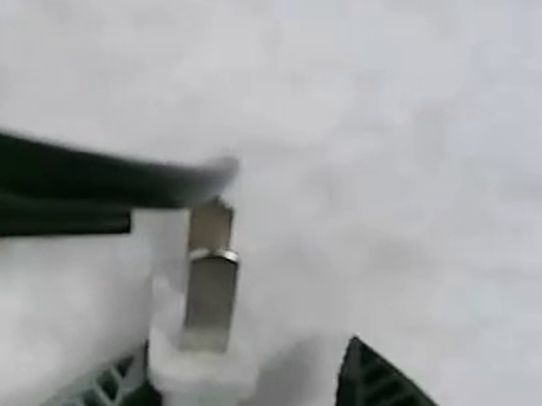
What's the depth of point 117,281 in this frame? A rough figure will do. Answer: 116 mm
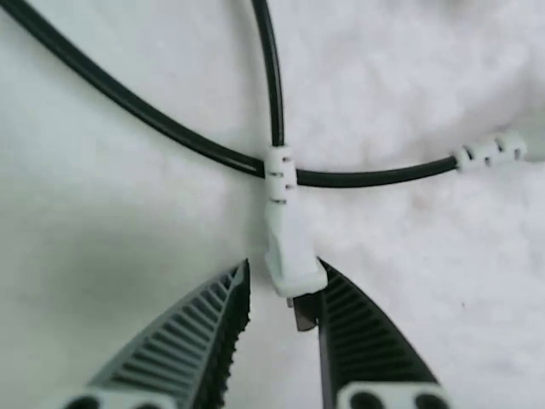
What's the depth of point 420,96 in this frame? A rough figure will do. Answer: 104 mm
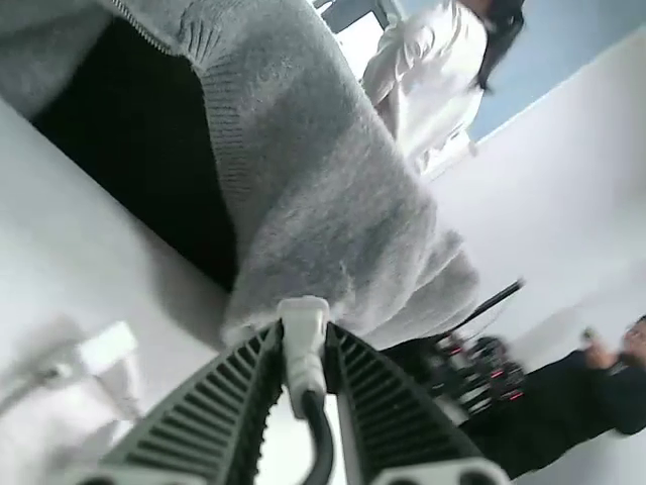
What's the depth of point 525,333 in this frame? A rough figure will do. Answer: 2985 mm
